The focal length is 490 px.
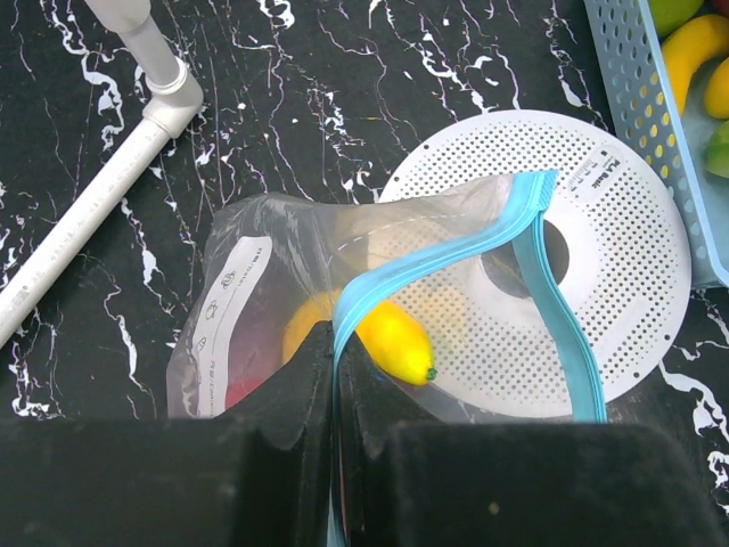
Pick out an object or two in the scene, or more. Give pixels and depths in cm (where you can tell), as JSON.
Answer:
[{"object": "clear zip-top bag", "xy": [255, 285]}, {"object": "teal zipper strip", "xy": [436, 256]}, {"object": "white pipe", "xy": [38, 274], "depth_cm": 36.6}, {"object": "white perforated disc", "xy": [597, 239], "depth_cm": 31.5}]

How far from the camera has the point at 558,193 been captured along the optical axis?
32.1 centimetres

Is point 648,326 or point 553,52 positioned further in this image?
point 553,52

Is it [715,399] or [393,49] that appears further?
[393,49]

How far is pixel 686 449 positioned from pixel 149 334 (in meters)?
0.40

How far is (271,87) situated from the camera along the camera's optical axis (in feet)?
1.37

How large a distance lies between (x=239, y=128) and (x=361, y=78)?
11.1 cm

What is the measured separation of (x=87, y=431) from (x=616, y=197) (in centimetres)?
34.3

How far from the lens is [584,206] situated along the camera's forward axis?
1.045 ft

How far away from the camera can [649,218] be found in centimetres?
31.6

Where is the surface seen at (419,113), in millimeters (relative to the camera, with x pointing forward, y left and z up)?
(408, -45, 131)

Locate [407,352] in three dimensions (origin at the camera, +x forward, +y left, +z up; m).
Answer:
(0.243, -0.021, -0.039)

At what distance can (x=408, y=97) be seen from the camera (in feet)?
1.35

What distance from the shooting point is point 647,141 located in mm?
337

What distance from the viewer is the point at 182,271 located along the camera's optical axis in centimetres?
38.9

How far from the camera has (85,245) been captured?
1.300 feet

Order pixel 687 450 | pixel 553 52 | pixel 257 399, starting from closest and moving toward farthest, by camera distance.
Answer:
1. pixel 257 399
2. pixel 687 450
3. pixel 553 52

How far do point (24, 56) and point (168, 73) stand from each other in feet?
0.63
